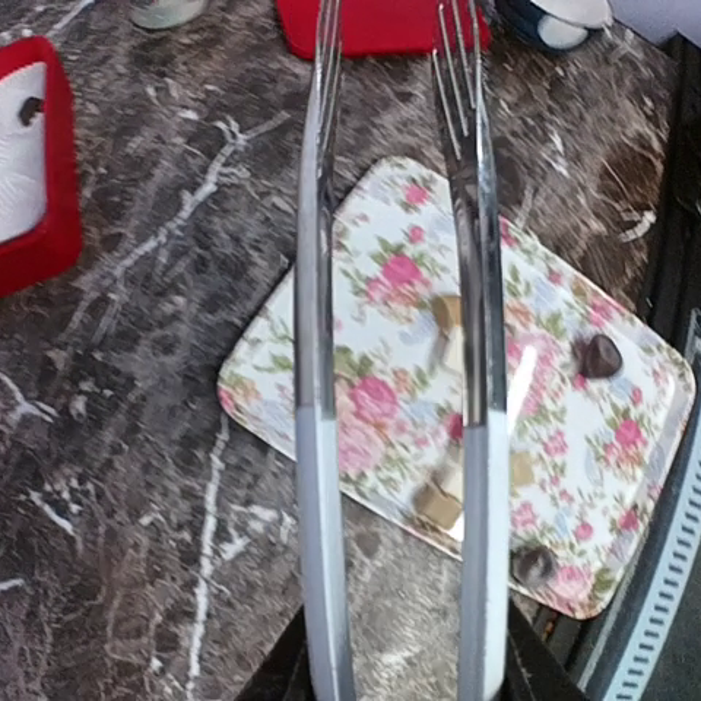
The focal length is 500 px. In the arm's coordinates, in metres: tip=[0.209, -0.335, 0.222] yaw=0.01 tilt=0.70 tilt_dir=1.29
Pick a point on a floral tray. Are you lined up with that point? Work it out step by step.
Floral tray: pixel (595, 438)
Spot straight below the gripper: (408, 618)
Gap right in the image ≈ 0.187 m
Gap up in the image ≈ 0.050 m
Image right, in the arm's axes = (cos(yaw), sin(yaw)) = (cos(0.01), sin(0.01)) = (1.000, 0.010)
Image up, in the arm's axes = (-sin(yaw), cos(yaw)) = (-0.010, 1.000)
Move = gap right × image right + gap up × image up = 0.187 × (1.000, 0.010) + 0.050 × (-0.010, 1.000) = (0.186, 0.052) m
Target = tip + move = (0.209, -0.335) + (0.186, 0.052) = (0.395, -0.283) m
Length of the move = √(0.186² + 0.052²) = 0.193 m
Lined up (within 0.02 m)? 0.193 ≥ 0.02, so no
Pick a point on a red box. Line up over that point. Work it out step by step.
Red box: pixel (44, 251)
Spot straight below the gripper: (408, 618)
Gap right in the image ≈ -0.184 m
Gap up in the image ≈ 0.155 m
Image right, in the arm's axes = (cos(yaw), sin(yaw)) = (cos(0.01), sin(0.01)) = (1.000, 0.010)
Image up, in the arm's axes = (-sin(yaw), cos(yaw)) = (-0.010, 1.000)
Move = gap right × image right + gap up × image up = -0.184 × (1.000, 0.010) + 0.155 × (-0.010, 1.000) = (-0.186, 0.153) m
Target = tip + move = (0.209, -0.335) + (-0.186, 0.153) = (0.023, -0.182) m
Length of the move = √((-0.186)² + 0.153²) = 0.241 m
Lined up before the move (within 0.02 m)? 0.241 ≥ 0.02, so no
